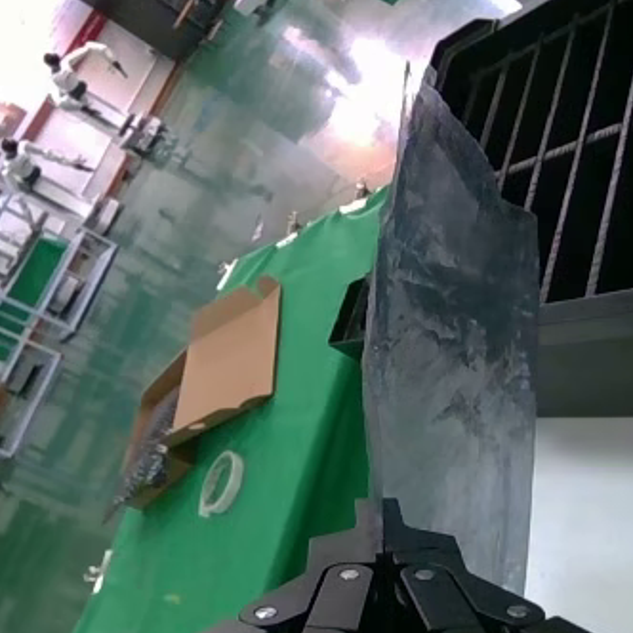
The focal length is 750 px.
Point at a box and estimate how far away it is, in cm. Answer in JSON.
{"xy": [222, 378], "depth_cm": 116.3}
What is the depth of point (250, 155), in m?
4.87
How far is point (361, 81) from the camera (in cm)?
386.4
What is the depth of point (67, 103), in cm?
731.7
